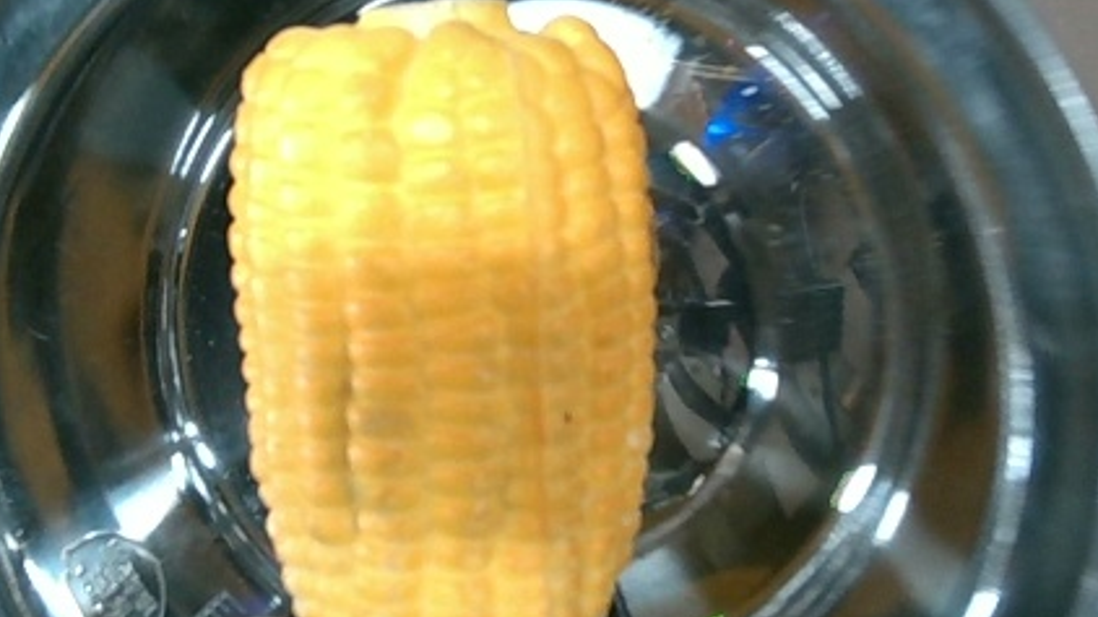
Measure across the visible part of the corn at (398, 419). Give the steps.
Real size ≈ 4.4 cm
Edges: (251, 419), (649, 419)
Apparent size = 649 − 251 = 398 px
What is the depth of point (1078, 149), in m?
0.159
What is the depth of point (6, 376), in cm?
21.0
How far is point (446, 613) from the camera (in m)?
0.109
